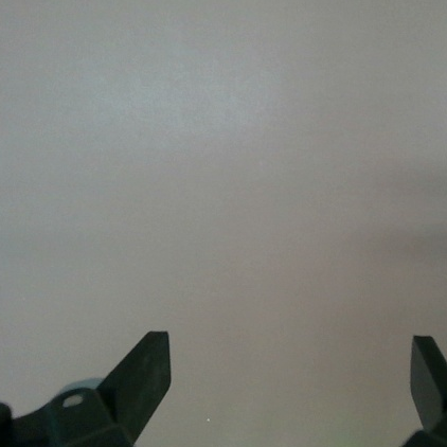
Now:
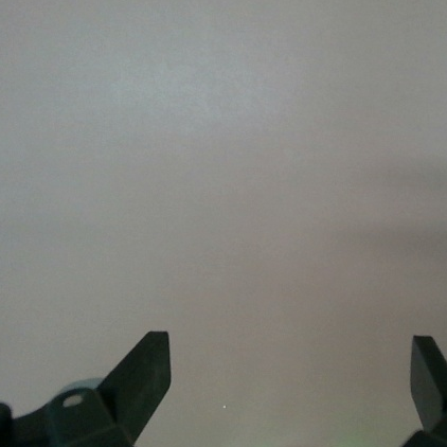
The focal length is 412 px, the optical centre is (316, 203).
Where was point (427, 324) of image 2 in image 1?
[408, 331]
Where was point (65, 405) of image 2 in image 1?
on the gripper
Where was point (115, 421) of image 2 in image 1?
on the gripper
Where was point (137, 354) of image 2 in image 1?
on the gripper
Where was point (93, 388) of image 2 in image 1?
on the gripper
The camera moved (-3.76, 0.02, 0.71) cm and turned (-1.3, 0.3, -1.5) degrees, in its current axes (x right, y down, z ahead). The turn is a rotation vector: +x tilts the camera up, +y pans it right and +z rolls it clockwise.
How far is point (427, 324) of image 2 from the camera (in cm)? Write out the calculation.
Same point in image 1: (408, 331)
Lens distortion: small
Corrected for the turn = (408, 331) rotated by (1.3, -0.3, 1.5) degrees = (402, 323)
Shift in x = 402 - 427 = -25 px
Pixels from centre = 402 - 316 = 86 px
Depth = (focal length * move right - pixels from centre * move ahead) / shift = (412 * (-3.76) - 86 * 0.71) / (-25) = (-1549.12 - 61.06) / (-25) = -1610.18 / (-25) = 64.4 cm
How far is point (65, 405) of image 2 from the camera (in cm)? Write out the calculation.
Same point in image 1: it moves with the camera, so can't triangulate
Estimated depth ~ 10.5 cm
